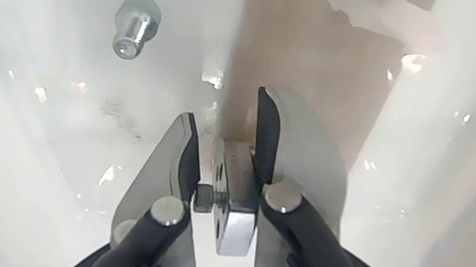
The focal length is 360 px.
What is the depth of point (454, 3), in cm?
11.9
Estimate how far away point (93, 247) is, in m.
0.200
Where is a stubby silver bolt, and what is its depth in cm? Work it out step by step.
Position in the image: (140, 16)
Edges: (115, 18), (153, 37)
Apparent size = √((153 − 115)² + (37 − 18)²) = 42 px
True size ≈ 1.3 cm
Depth = focal length × true size ÷ apparent size = 360 × 1.3 ÷ 42 = 11.1 cm
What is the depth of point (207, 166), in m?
0.156
